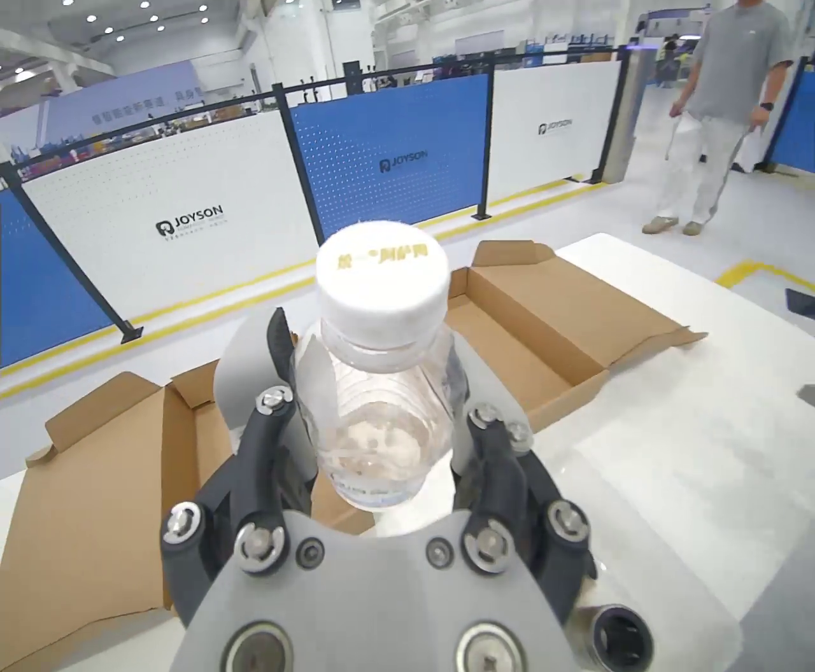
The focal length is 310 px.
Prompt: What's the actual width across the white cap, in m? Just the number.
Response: 0.035

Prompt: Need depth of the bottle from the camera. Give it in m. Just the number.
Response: 0.096

